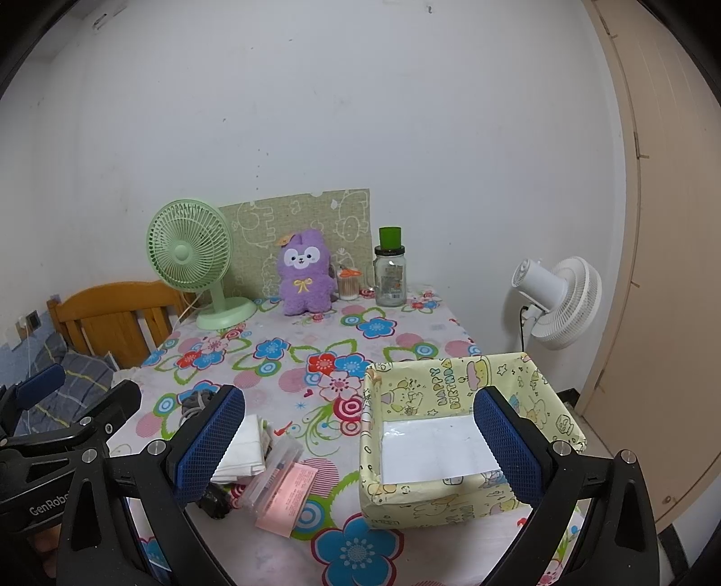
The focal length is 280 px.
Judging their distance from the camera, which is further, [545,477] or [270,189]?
[270,189]

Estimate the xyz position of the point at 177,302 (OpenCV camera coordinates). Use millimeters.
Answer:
(-576, -21, 752)

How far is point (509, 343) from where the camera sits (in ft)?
3.044

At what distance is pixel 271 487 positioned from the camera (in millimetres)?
241

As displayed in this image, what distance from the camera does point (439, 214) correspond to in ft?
2.419

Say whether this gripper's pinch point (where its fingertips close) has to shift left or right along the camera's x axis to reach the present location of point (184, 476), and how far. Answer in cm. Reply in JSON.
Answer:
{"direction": "left", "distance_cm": 5.1}

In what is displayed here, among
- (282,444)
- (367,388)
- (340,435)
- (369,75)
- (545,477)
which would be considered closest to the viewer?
(545,477)

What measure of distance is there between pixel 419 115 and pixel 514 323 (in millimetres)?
760

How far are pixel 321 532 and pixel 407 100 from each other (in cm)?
90.1

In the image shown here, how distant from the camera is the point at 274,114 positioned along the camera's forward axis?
596mm

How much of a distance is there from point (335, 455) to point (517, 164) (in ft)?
2.926

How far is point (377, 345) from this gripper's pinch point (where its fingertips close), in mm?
400

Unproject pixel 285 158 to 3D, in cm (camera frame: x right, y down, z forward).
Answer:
(-19.7, -40.4, 65.4)

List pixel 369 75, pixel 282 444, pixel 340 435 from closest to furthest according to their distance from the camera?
pixel 282 444 → pixel 340 435 → pixel 369 75

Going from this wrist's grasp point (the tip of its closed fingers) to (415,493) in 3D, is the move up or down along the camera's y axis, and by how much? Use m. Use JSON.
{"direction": "down", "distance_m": 0.092}

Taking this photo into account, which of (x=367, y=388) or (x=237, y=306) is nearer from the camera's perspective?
(x=367, y=388)

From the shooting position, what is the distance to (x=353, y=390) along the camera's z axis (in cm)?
41.5

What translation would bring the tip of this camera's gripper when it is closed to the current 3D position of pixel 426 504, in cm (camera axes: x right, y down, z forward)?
(5.1, 11.1, 3.8)

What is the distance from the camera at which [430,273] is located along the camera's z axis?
0.807 metres

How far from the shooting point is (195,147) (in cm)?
60.6

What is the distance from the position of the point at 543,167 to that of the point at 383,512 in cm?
98.9

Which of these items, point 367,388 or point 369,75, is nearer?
point 367,388

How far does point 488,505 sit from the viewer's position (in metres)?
0.181

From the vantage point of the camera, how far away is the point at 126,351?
81.7 centimetres

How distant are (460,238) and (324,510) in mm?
759

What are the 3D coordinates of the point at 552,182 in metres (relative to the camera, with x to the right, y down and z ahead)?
(0.649, -0.421, 0.690)

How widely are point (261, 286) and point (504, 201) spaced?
0.787 m
